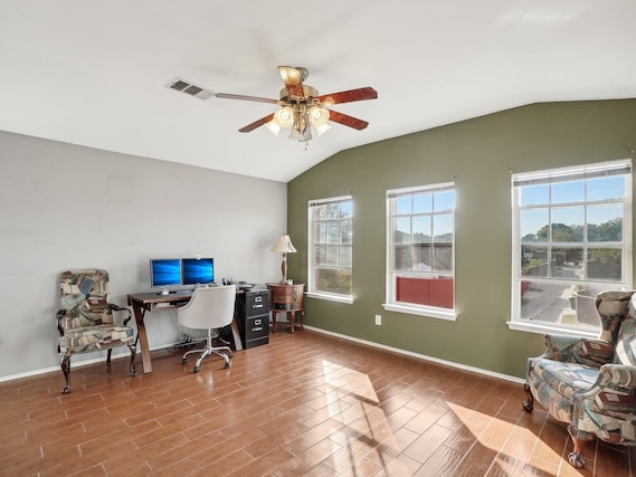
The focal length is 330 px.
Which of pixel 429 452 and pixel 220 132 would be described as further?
pixel 220 132

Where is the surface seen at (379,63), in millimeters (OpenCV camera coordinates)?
(481, -1385, 2655)

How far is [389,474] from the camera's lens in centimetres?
201

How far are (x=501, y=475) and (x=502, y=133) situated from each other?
2953 mm

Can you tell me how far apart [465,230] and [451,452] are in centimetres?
222

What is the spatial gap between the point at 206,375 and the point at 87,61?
2989mm

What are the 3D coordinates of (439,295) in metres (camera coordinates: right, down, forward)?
(1.42, 0.67, 3.98)

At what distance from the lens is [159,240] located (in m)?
4.21

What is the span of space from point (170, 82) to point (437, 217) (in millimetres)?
3118

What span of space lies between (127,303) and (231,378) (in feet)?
5.29

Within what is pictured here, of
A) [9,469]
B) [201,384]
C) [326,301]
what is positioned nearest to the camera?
[9,469]

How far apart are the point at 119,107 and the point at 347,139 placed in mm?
2677

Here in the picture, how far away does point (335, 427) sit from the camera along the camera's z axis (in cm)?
250

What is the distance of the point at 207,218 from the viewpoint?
15.4 feet

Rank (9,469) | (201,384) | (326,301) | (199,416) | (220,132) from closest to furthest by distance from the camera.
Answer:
(9,469)
(199,416)
(201,384)
(220,132)
(326,301)

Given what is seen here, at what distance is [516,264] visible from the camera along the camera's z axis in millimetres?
3378

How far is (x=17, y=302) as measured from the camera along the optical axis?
10.6 ft

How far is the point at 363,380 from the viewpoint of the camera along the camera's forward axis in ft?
11.1

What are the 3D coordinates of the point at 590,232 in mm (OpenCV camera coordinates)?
(2390, -49, 3028)

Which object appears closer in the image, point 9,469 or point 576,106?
point 9,469

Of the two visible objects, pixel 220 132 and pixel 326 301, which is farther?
pixel 326 301

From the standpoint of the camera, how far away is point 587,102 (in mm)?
2995

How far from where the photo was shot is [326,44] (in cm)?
237
